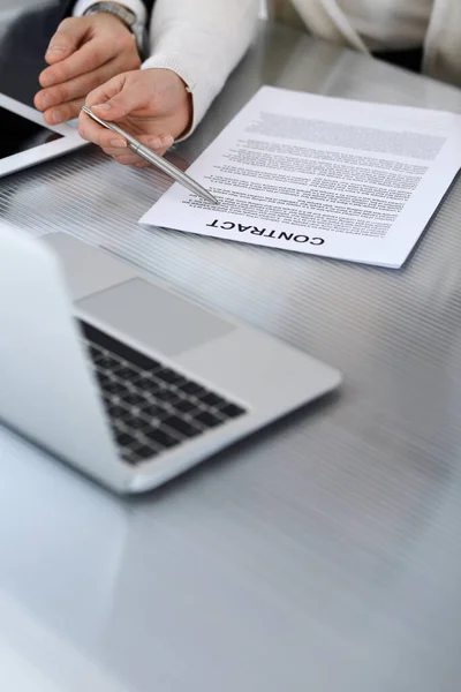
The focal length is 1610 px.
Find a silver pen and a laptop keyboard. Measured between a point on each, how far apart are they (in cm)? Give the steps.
Silver pen: pixel (155, 159), depth ≈ 133.7 cm
Laptop keyboard: pixel (151, 399), depth ≈ 105.4 cm
Offset across the image ≈ 19.0 cm
Depth offset = 133.7 - 105.4 = 28.3 cm
Distance = sqrt(offset across the image^2 + depth offset^2) = sqrt(19.0^2 + 28.3^2) = 34.1 cm
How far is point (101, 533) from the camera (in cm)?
101.7
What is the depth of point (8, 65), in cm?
151.8
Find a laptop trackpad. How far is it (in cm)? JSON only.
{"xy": [155, 317], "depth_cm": 113.9}
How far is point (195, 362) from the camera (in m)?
1.093
